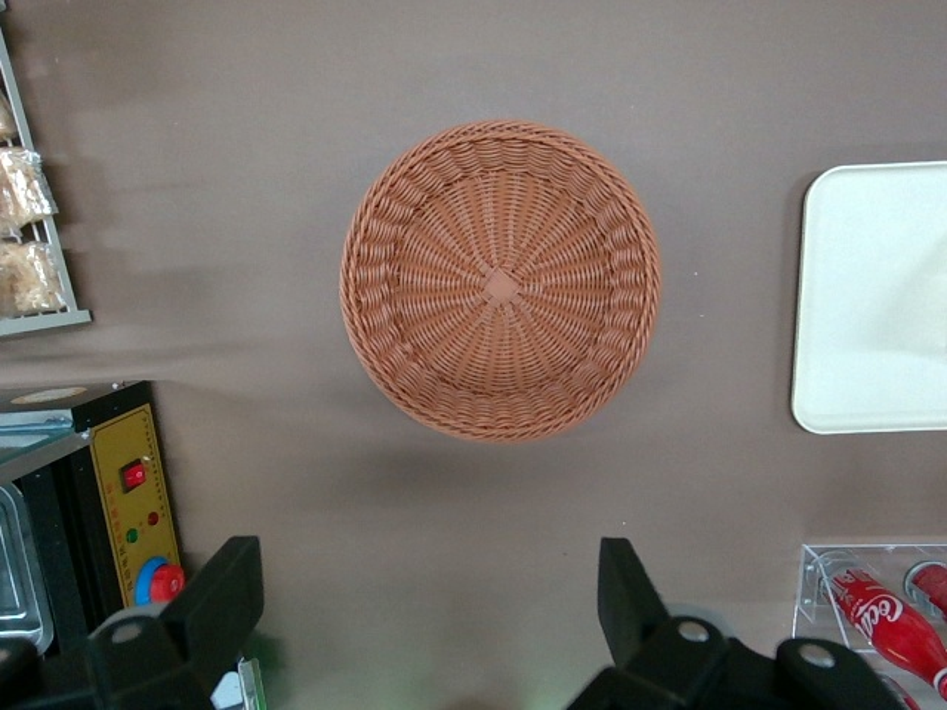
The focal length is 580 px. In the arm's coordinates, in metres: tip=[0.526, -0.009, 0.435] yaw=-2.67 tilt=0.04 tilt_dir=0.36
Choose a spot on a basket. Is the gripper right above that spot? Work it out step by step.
Basket: pixel (500, 281)
Where the gripper would land: (480, 347)
Gap right in the picture ≈ 0.021 m
Gap up in the picture ≈ 0.065 m
Picture right, in the arm's axes = (cos(yaw), sin(yaw)) = (cos(-2.67), sin(-2.67)) = (-0.891, -0.454)
Picture up, in the arm's axes = (-sin(yaw), cos(yaw)) = (0.454, -0.891)
Move = gap right × picture right + gap up × picture up = 0.021 × (-0.891, -0.454) + 0.065 × (0.454, -0.891) = (0.011, -0.067) m
Target = tip + move = (0.526, -0.009) + (0.011, -0.067) = (0.537, -0.076) m
Distance to move = √(0.011² + (-0.067)²) = 0.068 m
Lined up (within 0.02 m)? 0.068 ≥ 0.02, so no
